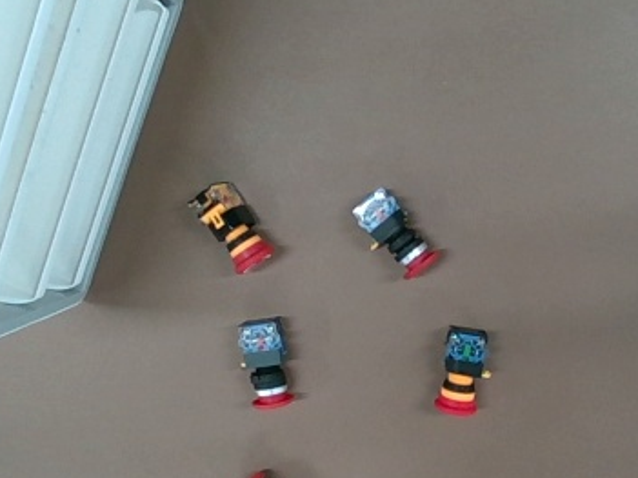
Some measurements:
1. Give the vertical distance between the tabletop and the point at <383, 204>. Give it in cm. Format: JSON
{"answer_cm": 2.6}
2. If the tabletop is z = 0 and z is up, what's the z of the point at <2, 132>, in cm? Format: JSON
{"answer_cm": 20.9}
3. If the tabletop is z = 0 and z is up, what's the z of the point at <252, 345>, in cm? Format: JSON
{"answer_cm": 3.1}
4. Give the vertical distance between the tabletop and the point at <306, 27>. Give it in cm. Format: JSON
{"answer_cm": 0.0}
